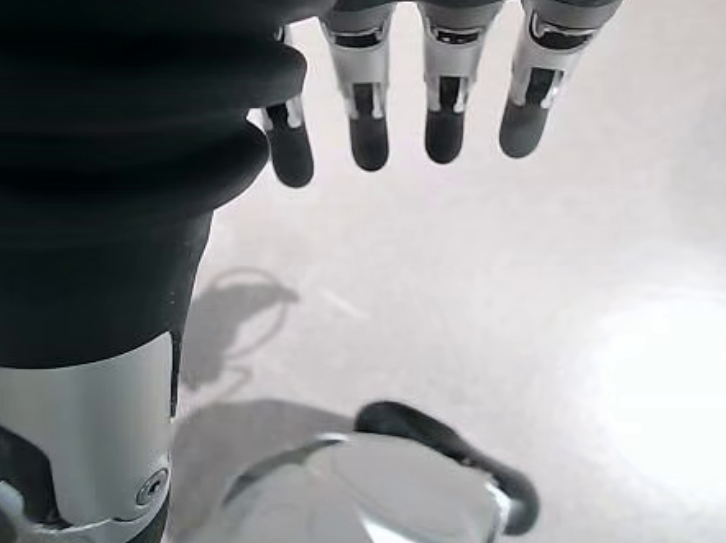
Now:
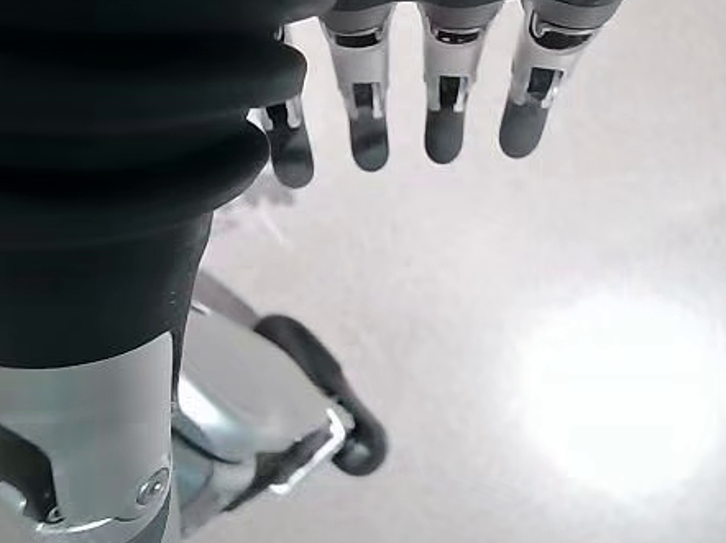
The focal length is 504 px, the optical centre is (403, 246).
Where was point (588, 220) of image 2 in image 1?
[649, 210]
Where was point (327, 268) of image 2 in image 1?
[412, 333]
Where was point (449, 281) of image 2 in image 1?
[535, 309]
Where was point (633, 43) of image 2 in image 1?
[627, 41]
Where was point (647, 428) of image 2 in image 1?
out of view
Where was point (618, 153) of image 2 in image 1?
[653, 140]
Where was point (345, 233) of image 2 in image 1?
[419, 294]
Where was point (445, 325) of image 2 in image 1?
[547, 354]
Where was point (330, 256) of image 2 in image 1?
[412, 320]
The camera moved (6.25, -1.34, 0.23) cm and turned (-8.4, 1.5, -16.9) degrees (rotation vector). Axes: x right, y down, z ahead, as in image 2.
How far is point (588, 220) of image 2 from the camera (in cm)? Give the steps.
In image 1: (649, 210)
Lens distortion: small
Without the rotation = (649, 210) rotated by (8.4, -1.5, 16.9) degrees = (646, 208)
Shift in x = 646 − 588 = 58 px
Pixels from centre = 646 − 403 = 243 px
Depth = (focal length × move right − pixels from centre × move ahead) ÷ shift = (504 × 6.25 − 243 × 0.23) ÷ 58 = (3150 − 55.89) ÷ 58 = 3094.11 ÷ 58 = 53.3 cm
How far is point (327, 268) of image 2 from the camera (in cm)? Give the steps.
In image 1: (412, 333)
Lens distortion: small
Without the rotation = (412, 333) rotated by (8.4, -1.5, 16.9) degrees = (384, 256)
Shift in x = 384 − 327 = 57 px
Pixels from centre = 384 − 403 = -19 px
Depth = (focal length × move right − pixels from centre × move ahead) ÷ shift = (504 × 6.25 − (-19) × 0.23) ÷ 57 = (3150 − (-4.37)) ÷ 57 = 3154.37 ÷ 57 = 55.3 cm
